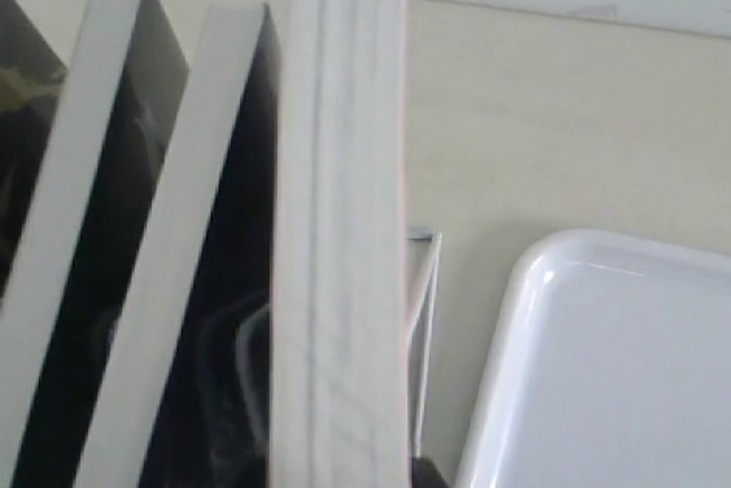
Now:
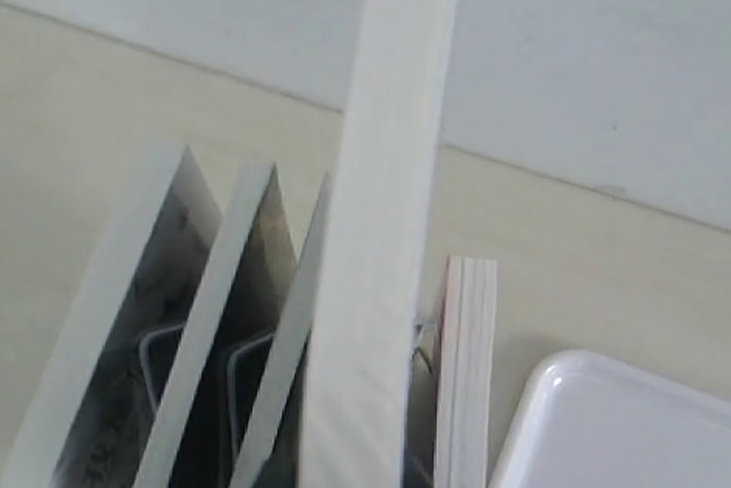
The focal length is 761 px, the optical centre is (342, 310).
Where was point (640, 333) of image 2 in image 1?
[655, 194]
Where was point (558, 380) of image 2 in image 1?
[550, 273]
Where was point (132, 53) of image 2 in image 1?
out of view
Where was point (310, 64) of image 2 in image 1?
out of view
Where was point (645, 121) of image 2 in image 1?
out of view
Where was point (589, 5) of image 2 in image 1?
out of view
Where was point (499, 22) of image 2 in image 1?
out of view
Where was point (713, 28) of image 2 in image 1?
out of view
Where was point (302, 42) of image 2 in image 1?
out of view
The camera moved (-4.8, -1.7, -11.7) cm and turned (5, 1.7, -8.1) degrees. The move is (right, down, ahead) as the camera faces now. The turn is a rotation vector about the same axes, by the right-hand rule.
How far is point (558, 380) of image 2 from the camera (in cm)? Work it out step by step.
Match in image 1: (550, 273)
Lens distortion: small
Corrected for the turn = (550, 273) rotated by (-5, -1.7, 8.1) degrees = (525, 367)
Parallax in x = 525 - 558 = -33 px
Pixels from centre = 525 - 342 = 183 px
Depth = (focal length · move right - pixels from centre · move ahead) / parallax = (761 · (-4.8) - 183 · (-11.7)) / (-33) = (-3652.8 - (-2141.1)) / (-33) = -1511.7 / (-33) = 45.8 cm
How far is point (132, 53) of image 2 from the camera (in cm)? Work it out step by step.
Match in image 1: out of view, so can't triangulate
Estimated depth ≈ 58.3 cm
